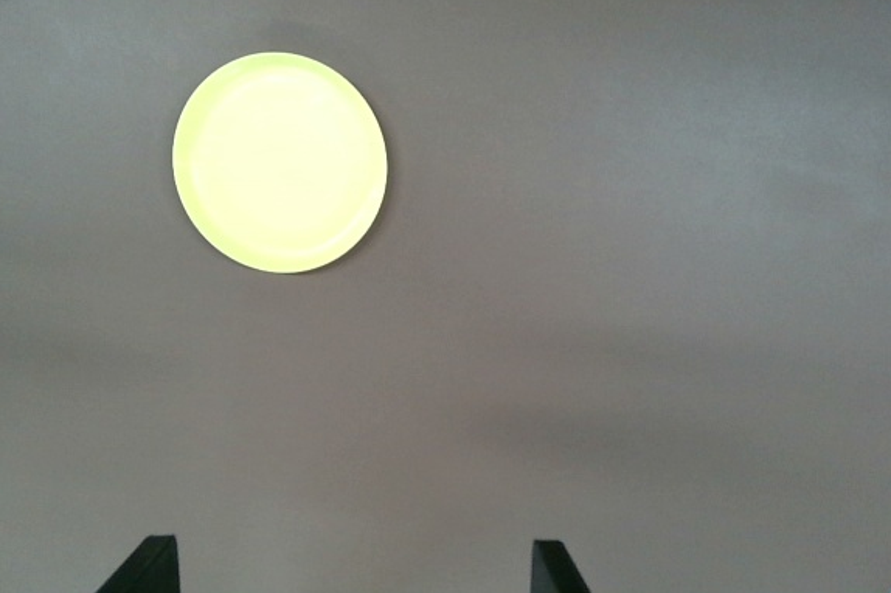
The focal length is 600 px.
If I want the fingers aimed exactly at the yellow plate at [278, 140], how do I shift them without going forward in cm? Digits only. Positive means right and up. [-9.4, 18.9]
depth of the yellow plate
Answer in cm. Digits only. 53.0
